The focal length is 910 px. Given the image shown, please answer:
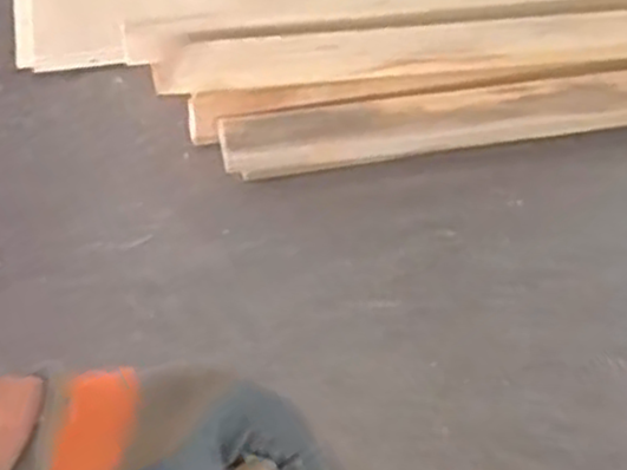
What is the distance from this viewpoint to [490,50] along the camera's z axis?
2.322ft

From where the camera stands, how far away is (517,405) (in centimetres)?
62.1

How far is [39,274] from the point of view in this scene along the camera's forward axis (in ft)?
2.167

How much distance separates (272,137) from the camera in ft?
2.225

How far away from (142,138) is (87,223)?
0.270 feet

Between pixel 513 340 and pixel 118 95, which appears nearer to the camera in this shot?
pixel 513 340

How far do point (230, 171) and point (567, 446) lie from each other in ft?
1.005

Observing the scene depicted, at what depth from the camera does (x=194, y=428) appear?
1.260ft

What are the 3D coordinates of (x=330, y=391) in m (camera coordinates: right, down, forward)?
(0.011, 0.107, 0.619)

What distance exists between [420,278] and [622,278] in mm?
151

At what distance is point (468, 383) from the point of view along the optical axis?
24.78 inches

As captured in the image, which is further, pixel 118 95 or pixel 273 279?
pixel 118 95

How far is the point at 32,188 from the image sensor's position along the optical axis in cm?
69.8

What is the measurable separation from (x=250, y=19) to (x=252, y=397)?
0.374 m

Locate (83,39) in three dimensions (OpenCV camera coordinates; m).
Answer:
(-0.184, -0.156, 0.730)

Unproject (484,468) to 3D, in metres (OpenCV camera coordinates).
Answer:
(0.113, 0.154, 0.599)

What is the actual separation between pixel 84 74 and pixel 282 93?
0.171 meters

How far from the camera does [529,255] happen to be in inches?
26.56

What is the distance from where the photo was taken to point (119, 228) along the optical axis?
676 millimetres

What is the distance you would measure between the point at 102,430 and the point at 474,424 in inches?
12.06
